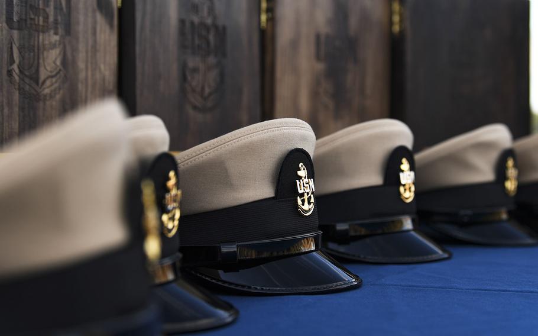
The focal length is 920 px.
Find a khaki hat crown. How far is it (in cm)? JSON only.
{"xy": [240, 164], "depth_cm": 78.0}
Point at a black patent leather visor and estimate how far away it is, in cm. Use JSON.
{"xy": [279, 275], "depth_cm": 77.4}
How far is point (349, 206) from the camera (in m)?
0.947
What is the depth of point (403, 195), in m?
0.970
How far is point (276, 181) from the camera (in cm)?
79.9
